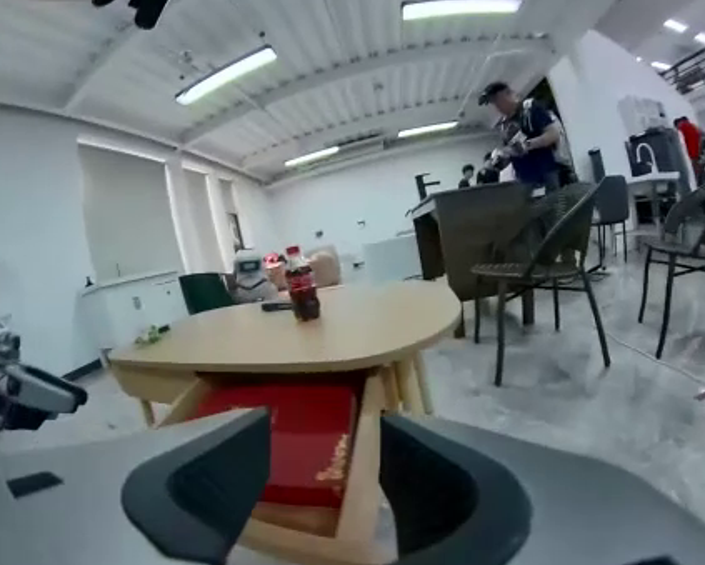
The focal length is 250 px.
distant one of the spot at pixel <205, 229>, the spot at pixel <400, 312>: The spot at pixel <205, 229>.
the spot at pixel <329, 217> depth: 532 centimeters.
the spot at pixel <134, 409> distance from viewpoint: 100 centimeters.
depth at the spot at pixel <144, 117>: 239 centimeters.
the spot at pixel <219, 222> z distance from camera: 438 centimeters.
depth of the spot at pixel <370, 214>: 523 centimeters.
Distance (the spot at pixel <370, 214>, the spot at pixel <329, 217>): 89 centimeters.
